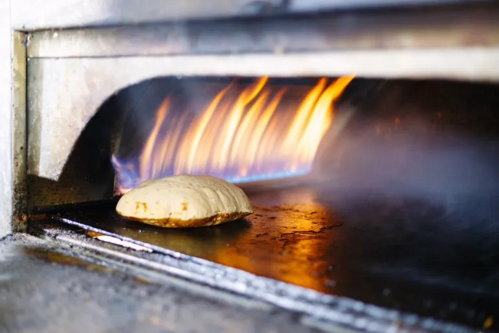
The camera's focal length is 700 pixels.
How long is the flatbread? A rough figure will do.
18 centimetres
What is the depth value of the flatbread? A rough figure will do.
91 centimetres
